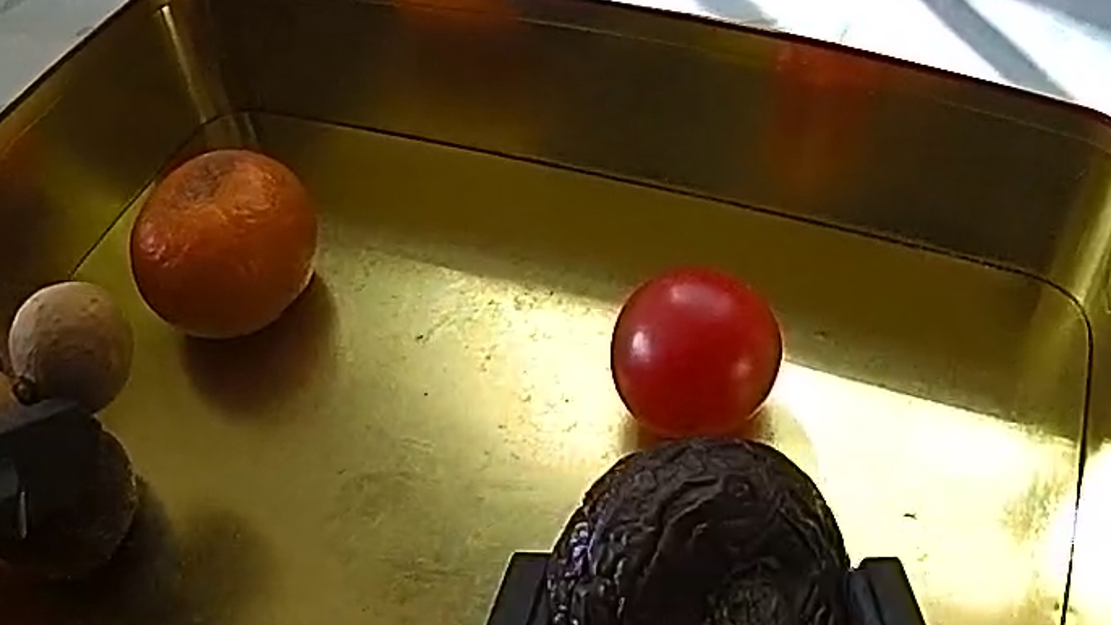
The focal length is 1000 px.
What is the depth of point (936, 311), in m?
0.210
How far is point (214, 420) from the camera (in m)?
0.190
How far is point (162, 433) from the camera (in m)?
0.187
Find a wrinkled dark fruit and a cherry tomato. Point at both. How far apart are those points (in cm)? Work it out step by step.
Wrinkled dark fruit: at (695, 578), depth ≈ 10.5 cm
Cherry tomato: at (695, 345), depth ≈ 17.3 cm
Gap across the image ≈ 2.4 cm
Depth gap = 17.3 - 10.5 = 6.8 cm
Straight-line distance = √(gap across the image² + depth gap²) = √(2.4² + 6.8²) = 7.2 cm
